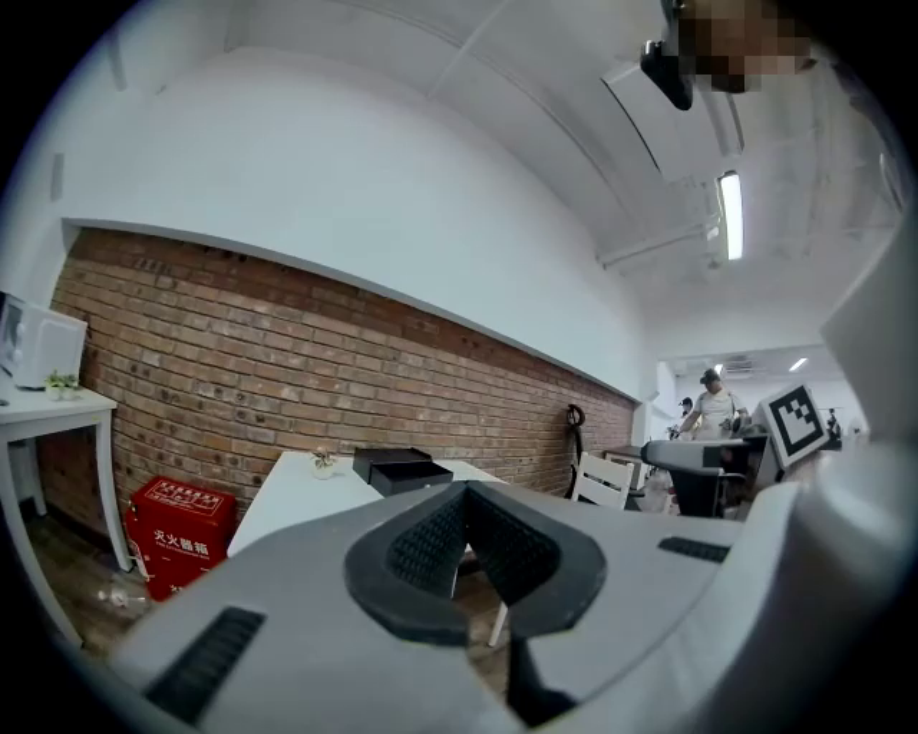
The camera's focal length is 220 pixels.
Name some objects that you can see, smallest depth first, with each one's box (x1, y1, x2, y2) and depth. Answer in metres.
small green plant: [313, 447, 336, 469], 0.529 m
white chair: [488, 453, 634, 647], 1.078 m

